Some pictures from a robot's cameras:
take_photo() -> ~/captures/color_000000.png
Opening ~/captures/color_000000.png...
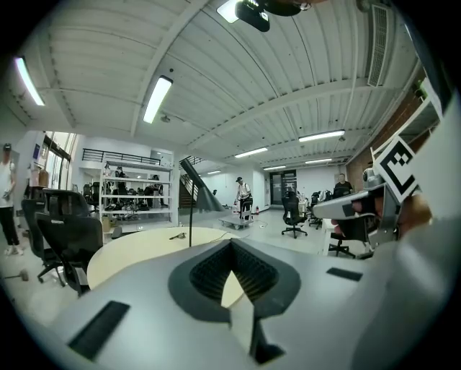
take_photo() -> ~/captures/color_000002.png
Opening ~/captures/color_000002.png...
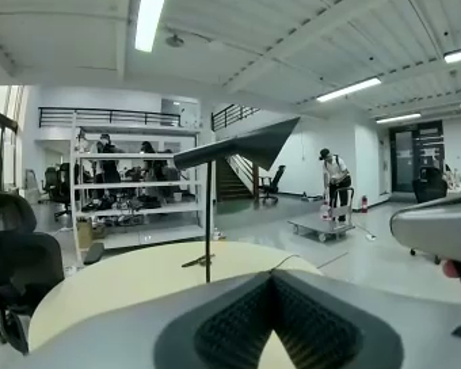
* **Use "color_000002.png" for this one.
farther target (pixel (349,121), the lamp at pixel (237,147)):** pixel (349,121)
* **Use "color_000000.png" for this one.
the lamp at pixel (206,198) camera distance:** 1.7 ft
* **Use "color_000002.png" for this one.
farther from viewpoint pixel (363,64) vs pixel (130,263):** pixel (363,64)
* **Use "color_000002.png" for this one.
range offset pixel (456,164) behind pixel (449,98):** 2.1 ft
